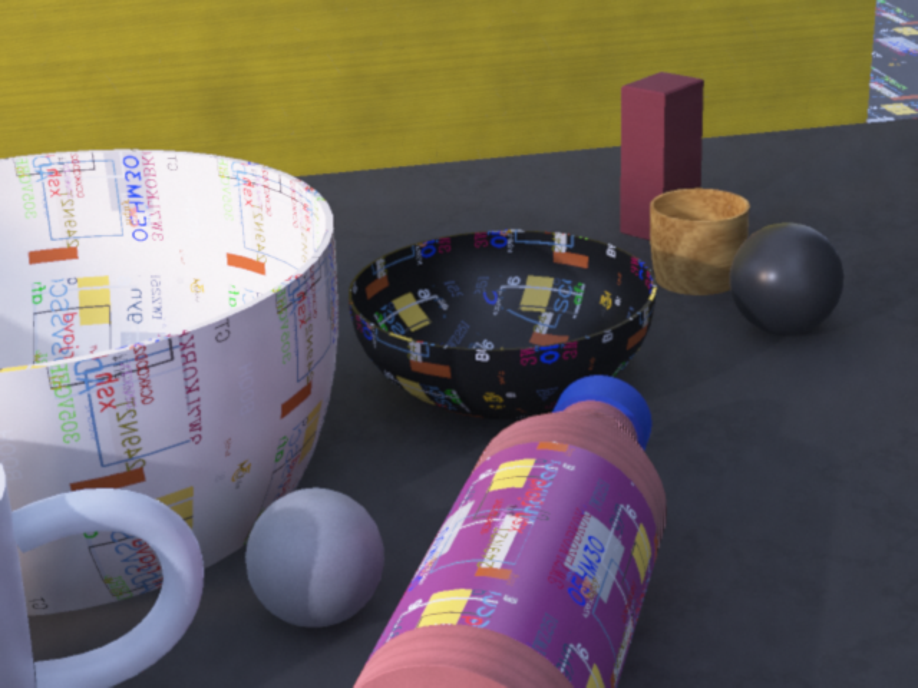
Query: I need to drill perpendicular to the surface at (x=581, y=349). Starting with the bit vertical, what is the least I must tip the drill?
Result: About 88°.
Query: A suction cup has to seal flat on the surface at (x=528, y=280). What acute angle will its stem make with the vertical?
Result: About 61°.
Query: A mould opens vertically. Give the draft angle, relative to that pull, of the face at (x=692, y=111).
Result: About 0°.
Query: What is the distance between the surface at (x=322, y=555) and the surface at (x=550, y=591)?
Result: About 3.2 inches.
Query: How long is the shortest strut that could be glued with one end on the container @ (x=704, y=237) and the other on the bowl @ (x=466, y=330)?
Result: About 2.2 inches.
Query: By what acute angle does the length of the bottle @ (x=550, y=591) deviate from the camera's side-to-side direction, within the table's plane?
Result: About 74°.
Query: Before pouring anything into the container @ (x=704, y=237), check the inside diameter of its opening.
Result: About 1.5 inches.
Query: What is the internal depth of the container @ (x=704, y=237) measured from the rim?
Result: About 1.1 inches.
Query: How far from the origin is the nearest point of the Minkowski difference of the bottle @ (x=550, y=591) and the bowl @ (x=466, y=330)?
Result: About 0.8 inches.
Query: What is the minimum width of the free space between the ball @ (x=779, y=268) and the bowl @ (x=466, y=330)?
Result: About 1.7 inches.
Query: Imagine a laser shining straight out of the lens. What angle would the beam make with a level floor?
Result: About 25°.
